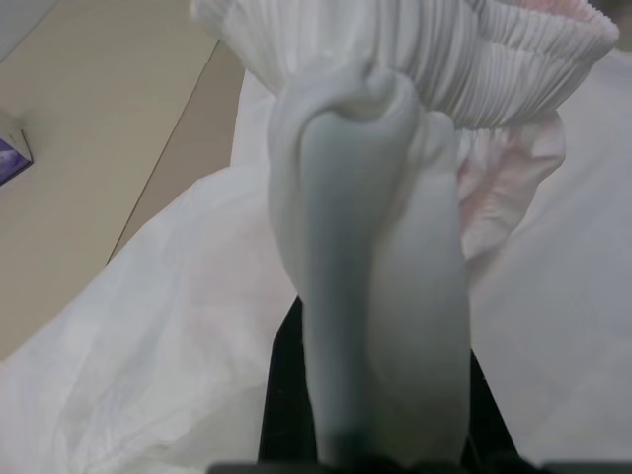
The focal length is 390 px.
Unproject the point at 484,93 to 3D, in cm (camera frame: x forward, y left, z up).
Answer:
(7.8, -3.5, 2.9)

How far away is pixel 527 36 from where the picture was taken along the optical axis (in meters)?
0.08

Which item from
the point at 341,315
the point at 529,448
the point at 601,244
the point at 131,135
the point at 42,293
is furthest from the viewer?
the point at 131,135

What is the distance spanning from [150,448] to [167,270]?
0.09m

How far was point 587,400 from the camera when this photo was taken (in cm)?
14.7

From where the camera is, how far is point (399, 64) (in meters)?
0.06

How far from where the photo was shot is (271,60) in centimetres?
6.5

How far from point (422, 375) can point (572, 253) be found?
158 mm

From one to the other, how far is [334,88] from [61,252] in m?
0.29

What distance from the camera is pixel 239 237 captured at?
0.21 meters

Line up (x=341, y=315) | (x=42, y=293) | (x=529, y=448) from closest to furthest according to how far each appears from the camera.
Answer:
1. (x=341, y=315)
2. (x=529, y=448)
3. (x=42, y=293)

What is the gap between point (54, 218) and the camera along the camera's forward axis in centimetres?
30.1

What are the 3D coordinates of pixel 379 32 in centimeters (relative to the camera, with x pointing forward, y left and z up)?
(5.9, -1.0, 3.2)

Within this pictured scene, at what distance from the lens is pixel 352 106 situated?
54 mm

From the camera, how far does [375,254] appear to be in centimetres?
5.8

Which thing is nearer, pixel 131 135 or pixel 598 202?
pixel 598 202

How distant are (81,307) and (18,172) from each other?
0.23 metres

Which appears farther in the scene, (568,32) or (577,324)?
(577,324)

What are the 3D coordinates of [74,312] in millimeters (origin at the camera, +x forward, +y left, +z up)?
(209, 130, -40)

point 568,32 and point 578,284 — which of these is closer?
point 568,32

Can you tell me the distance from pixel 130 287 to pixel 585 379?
0.703 ft

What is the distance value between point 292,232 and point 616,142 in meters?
0.22

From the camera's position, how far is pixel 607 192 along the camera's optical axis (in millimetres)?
189
